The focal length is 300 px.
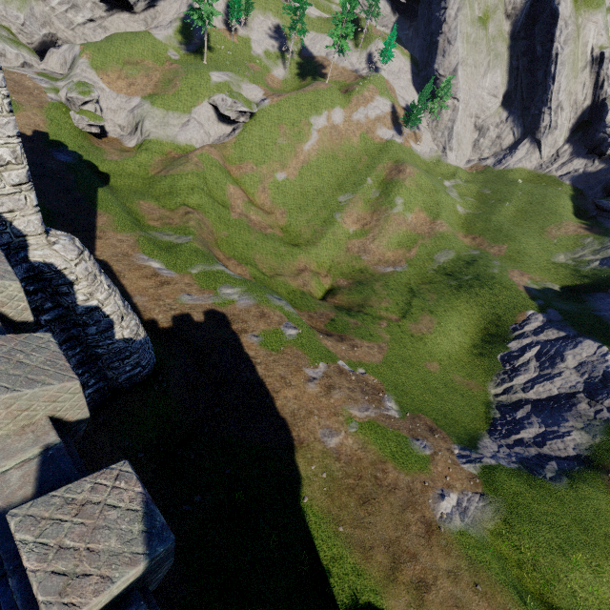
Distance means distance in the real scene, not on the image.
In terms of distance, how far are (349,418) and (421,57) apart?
8066cm

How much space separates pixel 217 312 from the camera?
25734 millimetres

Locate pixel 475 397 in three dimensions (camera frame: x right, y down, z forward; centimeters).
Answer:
(1715, 937, 3075)

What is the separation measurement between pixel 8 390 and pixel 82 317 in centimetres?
976

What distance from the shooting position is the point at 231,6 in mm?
55188

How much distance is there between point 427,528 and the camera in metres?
16.9

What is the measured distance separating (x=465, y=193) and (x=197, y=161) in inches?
1967

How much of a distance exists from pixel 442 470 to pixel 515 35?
85.8 metres

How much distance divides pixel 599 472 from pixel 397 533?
1768cm

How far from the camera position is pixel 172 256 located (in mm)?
29656

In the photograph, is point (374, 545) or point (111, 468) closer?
point (111, 468)

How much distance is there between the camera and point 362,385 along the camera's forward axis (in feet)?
84.8

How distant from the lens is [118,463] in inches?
172

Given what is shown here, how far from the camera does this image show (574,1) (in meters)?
56.4

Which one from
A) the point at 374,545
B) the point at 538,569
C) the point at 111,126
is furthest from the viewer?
the point at 111,126

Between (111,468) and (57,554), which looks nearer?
(57,554)

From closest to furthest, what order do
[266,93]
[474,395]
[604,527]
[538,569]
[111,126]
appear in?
[538,569] → [604,527] → [474,395] → [111,126] → [266,93]

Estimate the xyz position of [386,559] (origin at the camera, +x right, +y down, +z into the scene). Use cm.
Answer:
(406, 1269, 1518)

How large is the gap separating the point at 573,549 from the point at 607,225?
178 feet

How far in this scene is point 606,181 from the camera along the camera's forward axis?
184 ft

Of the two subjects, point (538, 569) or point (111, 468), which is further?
point (538, 569)

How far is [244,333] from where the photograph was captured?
24797 mm

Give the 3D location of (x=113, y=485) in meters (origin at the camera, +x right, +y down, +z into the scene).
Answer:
(-2.57, 2.43, 4.11)
